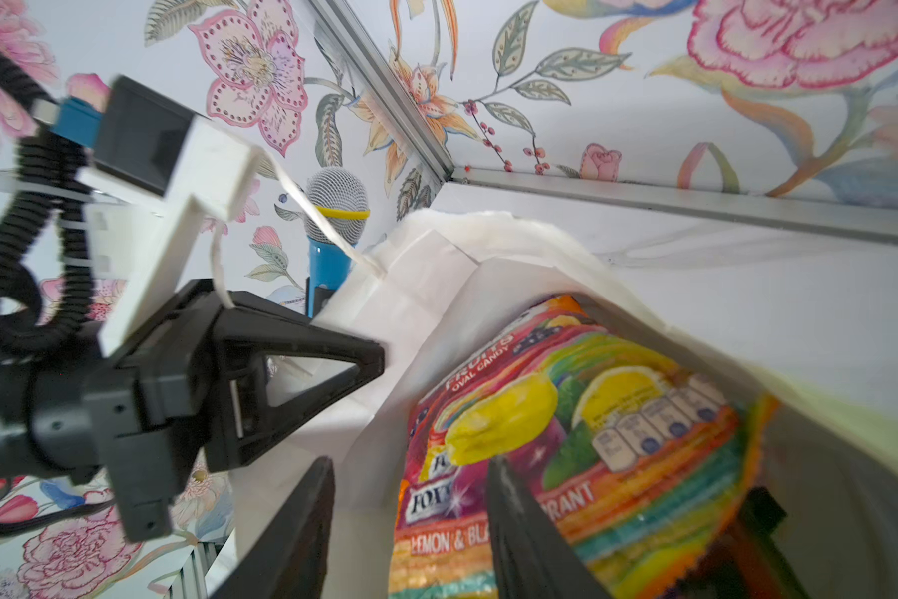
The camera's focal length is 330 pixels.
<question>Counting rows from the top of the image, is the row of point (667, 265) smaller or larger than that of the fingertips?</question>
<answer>smaller</answer>
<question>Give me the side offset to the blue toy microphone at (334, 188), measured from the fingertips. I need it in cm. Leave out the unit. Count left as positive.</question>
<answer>+4.8</answer>
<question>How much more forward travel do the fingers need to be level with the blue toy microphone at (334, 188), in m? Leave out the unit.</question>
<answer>0.179</answer>
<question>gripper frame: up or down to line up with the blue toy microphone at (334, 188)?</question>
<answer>up</answer>
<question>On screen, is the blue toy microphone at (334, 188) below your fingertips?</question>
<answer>no</answer>
